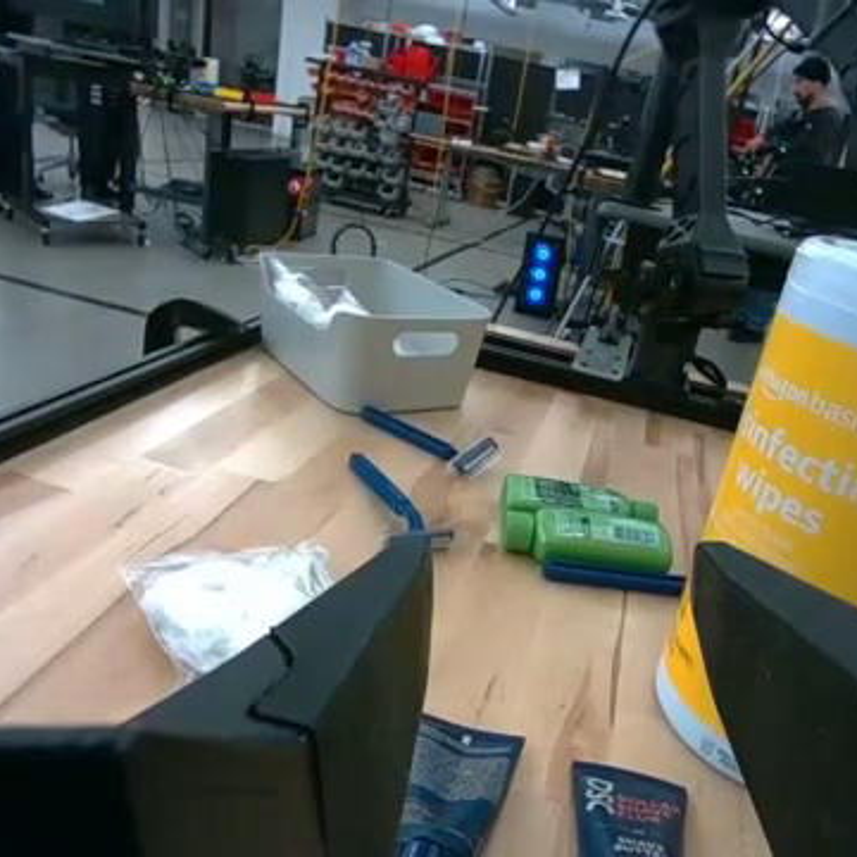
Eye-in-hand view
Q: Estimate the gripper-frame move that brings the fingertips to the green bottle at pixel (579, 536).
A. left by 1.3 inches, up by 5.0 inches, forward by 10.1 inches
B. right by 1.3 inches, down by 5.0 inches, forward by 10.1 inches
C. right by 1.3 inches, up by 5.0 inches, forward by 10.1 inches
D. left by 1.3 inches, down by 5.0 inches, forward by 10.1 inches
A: B. right by 1.3 inches, down by 5.0 inches, forward by 10.1 inches
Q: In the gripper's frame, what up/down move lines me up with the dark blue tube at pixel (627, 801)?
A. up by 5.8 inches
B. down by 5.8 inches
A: B. down by 5.8 inches
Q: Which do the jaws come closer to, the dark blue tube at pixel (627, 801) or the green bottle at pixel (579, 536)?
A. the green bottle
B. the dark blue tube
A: B. the dark blue tube
